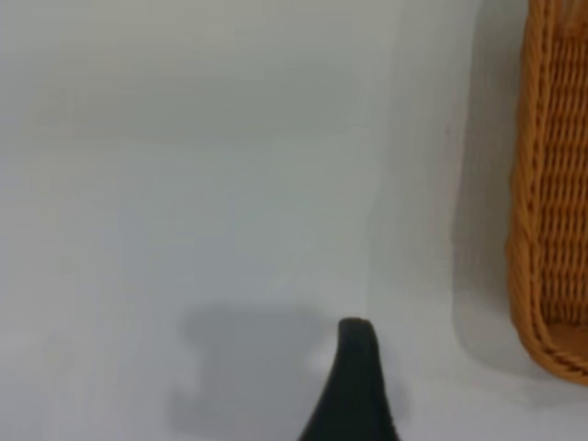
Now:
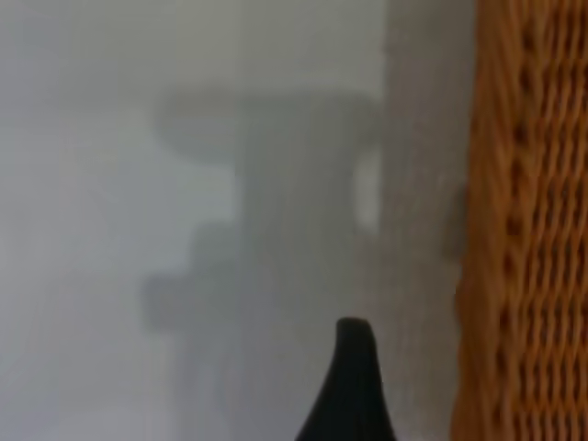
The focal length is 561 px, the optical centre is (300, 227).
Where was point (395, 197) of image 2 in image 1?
[474, 152]
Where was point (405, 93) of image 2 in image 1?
[483, 97]
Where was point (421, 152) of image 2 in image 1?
[491, 130]
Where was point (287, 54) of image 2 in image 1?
[417, 70]
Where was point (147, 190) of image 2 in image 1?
[332, 129]
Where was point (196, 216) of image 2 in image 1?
[357, 147]
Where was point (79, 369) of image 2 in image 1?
[280, 221]
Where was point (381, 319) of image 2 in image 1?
[461, 220]
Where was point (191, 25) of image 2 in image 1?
[368, 50]
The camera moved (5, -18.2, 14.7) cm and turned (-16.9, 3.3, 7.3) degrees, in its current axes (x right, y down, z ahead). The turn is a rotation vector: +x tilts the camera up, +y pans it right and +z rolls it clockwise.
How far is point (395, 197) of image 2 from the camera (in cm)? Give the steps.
In image 1: (474, 152)
Lens distortion: small
With the camera's turn undone = (474, 152) rotated by (16.9, -3.3, -7.3) degrees = (431, -48)
Disparity in y = -48 − 197 = -245 px
Pixels from centre = -48 − 227 = -275 px
Depth = (focal length × move down − pixels from centre × move ahead) ÷ disparity = (561 × (-18.2) − (-275) × 14.7) ÷ (-245) = (-10210.2 − (-4042.5)) ÷ (-245) = -6167.7 ÷ (-245) = 25.2 cm
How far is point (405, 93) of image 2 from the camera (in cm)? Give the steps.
In image 1: (483, 97)
Lens distortion: small
With the camera's turn undone = (483, 97) rotated by (16.9, -3.3, -7.3) degrees = (438, -116)
Disparity in y = -116 − 93 = -209 px
Pixels from centre = -116 − 227 = -343 px
Depth = (focal length × move down − pixels from centre × move ahead) ÷ disparity = (561 × (-18.2) − (-343) × 14.7) ÷ (-209) = (-10210.2 − (-5042.1)) ÷ (-209) = -5168.1 ÷ (-209) = 24.7 cm
